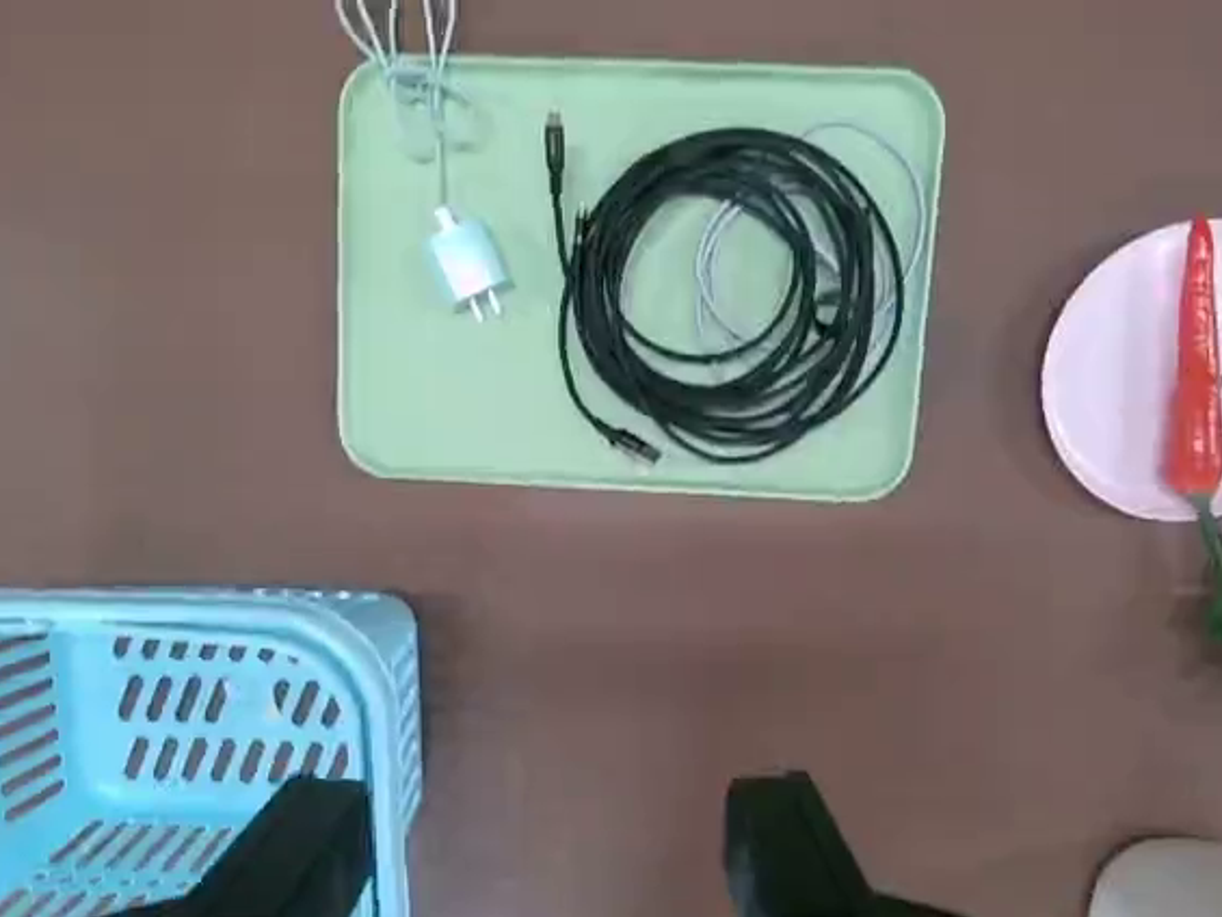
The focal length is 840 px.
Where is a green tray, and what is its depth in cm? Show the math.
Pixel: (448, 399)
Edge pixels: (340, 263), (926, 288)
Span in pixels = sqrt((926 - 340)^2 + (288 - 263)^2) = 587 px
Real span: about 37.7 cm
Distance from the camera = focal length * real span / span in pixels = 840 * 37.7 / 587 = 53.9 cm
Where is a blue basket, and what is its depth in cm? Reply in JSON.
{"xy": [102, 734], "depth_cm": 61.0}
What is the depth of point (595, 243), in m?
0.527
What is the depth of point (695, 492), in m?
0.558
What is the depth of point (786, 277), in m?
0.533
